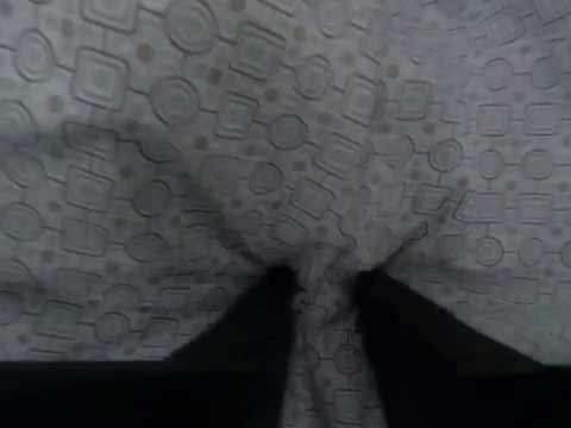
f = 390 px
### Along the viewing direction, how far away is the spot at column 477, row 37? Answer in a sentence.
The depth at the spot at column 477, row 37 is 104 mm.

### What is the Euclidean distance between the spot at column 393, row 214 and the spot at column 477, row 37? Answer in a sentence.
The real-world distance between the spot at column 393, row 214 and the spot at column 477, row 37 is approximately 53 mm.

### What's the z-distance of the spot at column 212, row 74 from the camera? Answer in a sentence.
From the viewpoint of this photo, the spot at column 212, row 74 is 100 mm away.

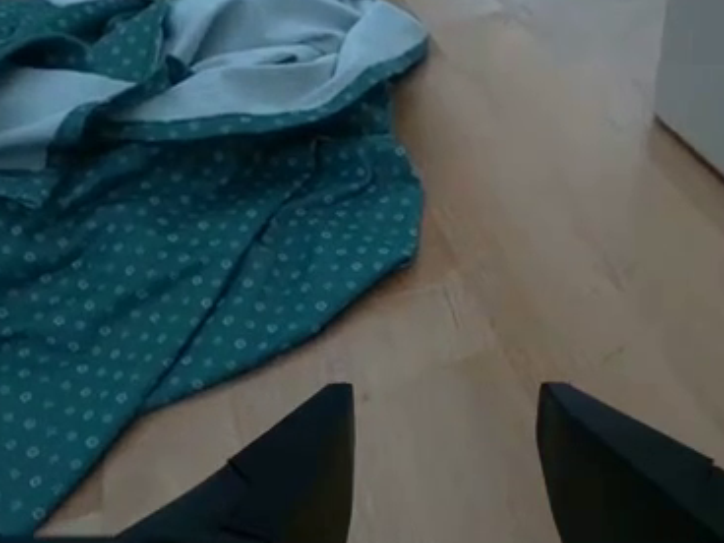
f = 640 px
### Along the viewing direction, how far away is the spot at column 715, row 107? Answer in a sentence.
The depth at the spot at column 715, row 107 is 224 mm.

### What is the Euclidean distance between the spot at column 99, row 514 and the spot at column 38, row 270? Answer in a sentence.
The real-world distance between the spot at column 99, row 514 and the spot at column 38, row 270 is approximately 87 mm.

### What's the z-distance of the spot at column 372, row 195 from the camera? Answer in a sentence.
From the viewpoint of this photo, the spot at column 372, row 195 is 246 mm away.

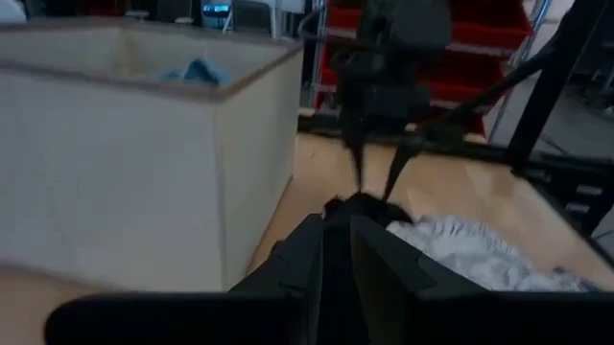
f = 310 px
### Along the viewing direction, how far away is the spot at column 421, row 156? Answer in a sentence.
The depth at the spot at column 421, row 156 is 643 mm.

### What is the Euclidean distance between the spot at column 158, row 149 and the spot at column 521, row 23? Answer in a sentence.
The real-world distance between the spot at column 158, row 149 and the spot at column 521, row 23 is approximately 2230 mm.

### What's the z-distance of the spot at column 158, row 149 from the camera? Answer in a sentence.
From the viewpoint of this photo, the spot at column 158, row 149 is 188 mm away.

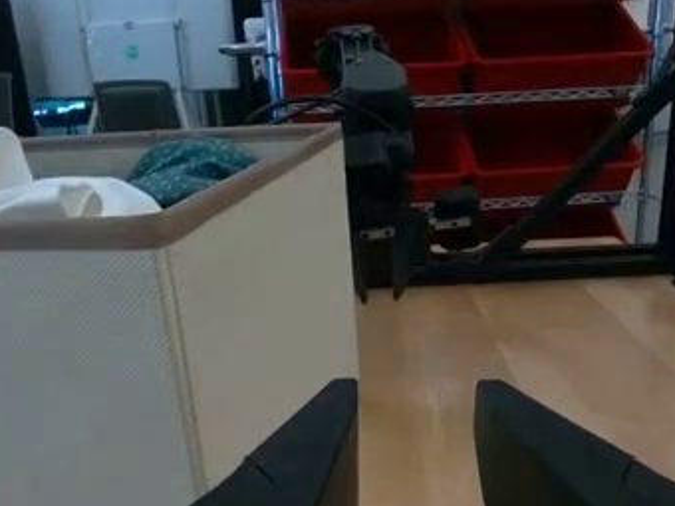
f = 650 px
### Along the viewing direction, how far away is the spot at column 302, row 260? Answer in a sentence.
The depth at the spot at column 302, row 260 is 362 mm.

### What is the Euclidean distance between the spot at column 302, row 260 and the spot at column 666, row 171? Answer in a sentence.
The real-world distance between the spot at column 302, row 260 and the spot at column 666, row 171 is approximately 569 mm.

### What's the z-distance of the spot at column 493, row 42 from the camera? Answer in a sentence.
From the viewpoint of this photo, the spot at column 493, row 42 is 2178 mm away.

